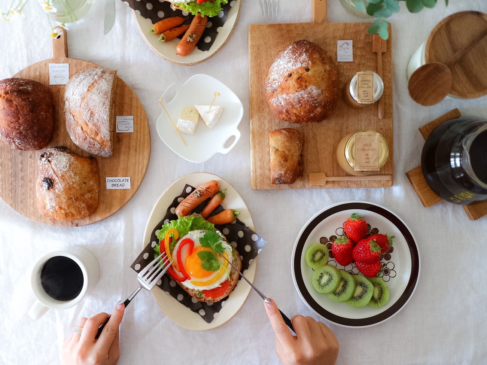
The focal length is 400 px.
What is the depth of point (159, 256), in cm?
61.2
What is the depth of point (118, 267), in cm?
67.6
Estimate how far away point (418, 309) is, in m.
0.676
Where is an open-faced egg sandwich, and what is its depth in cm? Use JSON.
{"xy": [199, 257], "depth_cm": 58.8}
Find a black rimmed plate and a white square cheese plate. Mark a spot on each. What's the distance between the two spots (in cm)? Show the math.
Black rimmed plate: pixel (391, 274), depth ≈ 65.9 cm
White square cheese plate: pixel (201, 132), depth ≈ 65.2 cm
Gap in the image plane ≈ 38.7 cm
Depth gap = 65.9 - 65.2 = 0.7 cm
Total distance = √(gap in the image plane² + depth gap²) = √(38.7² + 0.7²) = 38.7 cm
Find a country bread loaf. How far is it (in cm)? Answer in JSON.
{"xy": [91, 109], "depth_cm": 60.7}
